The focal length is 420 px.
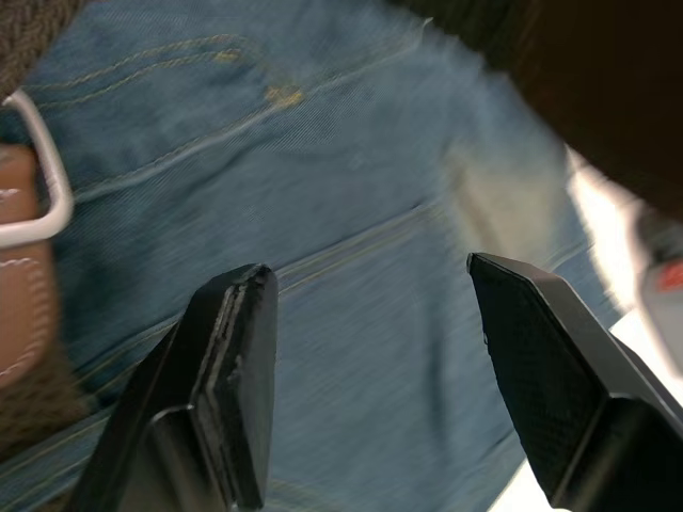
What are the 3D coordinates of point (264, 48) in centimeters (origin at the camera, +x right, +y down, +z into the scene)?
(-3.9, -10.2, 21.1)

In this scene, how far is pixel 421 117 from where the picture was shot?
0.913 ft

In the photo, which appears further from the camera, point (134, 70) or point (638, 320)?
point (638, 320)

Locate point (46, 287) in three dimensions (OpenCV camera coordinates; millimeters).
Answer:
(-81, 10, 113)

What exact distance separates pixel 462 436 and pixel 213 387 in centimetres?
21.4

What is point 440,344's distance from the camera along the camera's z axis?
24.2cm

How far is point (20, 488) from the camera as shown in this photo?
111mm

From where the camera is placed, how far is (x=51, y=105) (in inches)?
5.73

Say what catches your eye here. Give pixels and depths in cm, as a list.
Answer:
- denim (352,193): 23.0 cm

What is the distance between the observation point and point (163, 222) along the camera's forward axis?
0.531 ft

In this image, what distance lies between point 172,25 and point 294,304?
135 millimetres

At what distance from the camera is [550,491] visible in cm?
6.8

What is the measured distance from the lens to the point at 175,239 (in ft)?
0.54

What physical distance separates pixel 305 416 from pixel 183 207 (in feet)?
0.34

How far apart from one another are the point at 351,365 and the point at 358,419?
2.5cm

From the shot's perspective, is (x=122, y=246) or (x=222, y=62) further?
(x=222, y=62)

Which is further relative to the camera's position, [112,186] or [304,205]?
[304,205]

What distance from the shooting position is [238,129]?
190 millimetres
